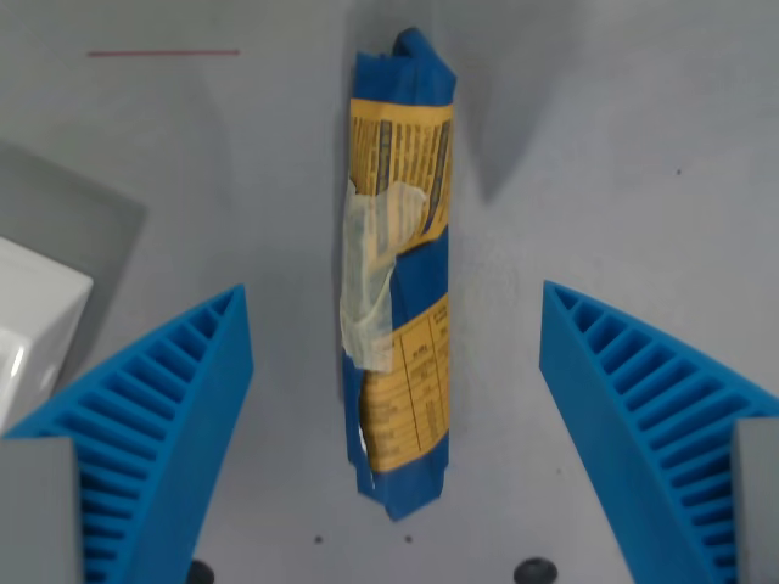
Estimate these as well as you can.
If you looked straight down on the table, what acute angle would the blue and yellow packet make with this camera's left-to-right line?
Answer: 89 deg
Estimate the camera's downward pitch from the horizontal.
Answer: 67 deg
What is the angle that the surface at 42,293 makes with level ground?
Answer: 88 deg
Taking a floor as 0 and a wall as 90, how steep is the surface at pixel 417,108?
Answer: 8 deg
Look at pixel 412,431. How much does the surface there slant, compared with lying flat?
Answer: 34 deg
